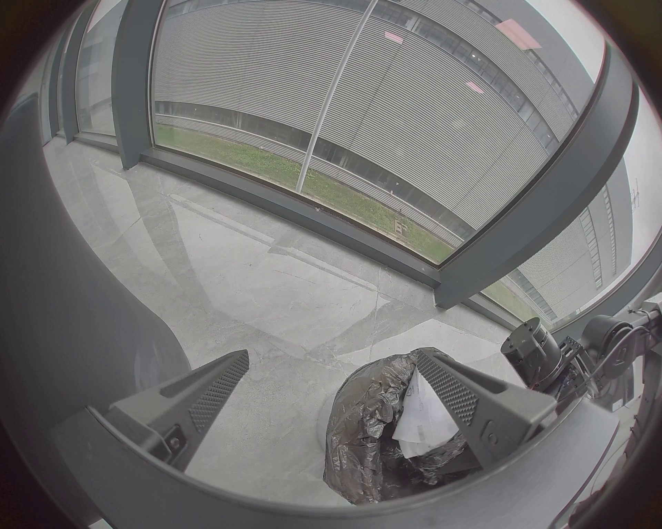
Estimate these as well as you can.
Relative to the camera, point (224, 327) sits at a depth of 34 centimeters.
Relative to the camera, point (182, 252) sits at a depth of 39 centimeters.
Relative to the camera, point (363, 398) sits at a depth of 16 centimeters.
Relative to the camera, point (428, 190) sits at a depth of 47 centimeters.
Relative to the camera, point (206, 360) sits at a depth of 29 centimeters.
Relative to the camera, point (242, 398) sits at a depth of 28 centimeters.
